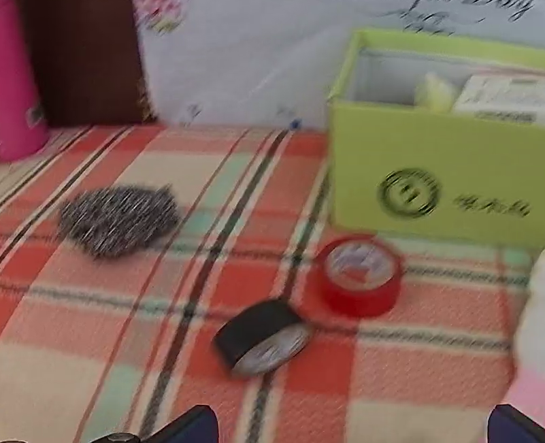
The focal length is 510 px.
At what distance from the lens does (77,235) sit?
291 mm

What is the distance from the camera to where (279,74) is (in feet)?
1.410

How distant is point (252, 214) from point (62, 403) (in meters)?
0.171

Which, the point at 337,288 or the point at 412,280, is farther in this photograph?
the point at 412,280

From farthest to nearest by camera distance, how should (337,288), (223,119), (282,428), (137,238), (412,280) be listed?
(223,119) → (137,238) → (412,280) → (337,288) → (282,428)

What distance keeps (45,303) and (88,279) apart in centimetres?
3.1

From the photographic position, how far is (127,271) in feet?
0.992

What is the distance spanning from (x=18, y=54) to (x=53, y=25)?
47 mm

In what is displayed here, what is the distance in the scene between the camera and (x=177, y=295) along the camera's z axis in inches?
11.14

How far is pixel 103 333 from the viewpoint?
0.265m

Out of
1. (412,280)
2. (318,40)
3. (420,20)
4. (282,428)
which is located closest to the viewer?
(282,428)

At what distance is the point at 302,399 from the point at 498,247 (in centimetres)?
16.2

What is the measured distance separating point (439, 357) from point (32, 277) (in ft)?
0.829

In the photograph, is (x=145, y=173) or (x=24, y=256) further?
(x=145, y=173)

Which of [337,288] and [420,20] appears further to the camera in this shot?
[420,20]

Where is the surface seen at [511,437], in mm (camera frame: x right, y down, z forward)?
(58, 52, 105)

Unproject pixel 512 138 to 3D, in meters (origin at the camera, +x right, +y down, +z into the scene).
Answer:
(0.127, -0.048, 0.250)

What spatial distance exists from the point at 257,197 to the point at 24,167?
23.9 cm

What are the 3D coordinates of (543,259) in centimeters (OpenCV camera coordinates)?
(15.6, 1.9, 26.4)

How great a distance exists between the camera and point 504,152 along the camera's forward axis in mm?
256

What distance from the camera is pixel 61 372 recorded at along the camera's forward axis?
244 mm

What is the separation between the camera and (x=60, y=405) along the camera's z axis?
0.749ft

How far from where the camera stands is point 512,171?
0.262 meters
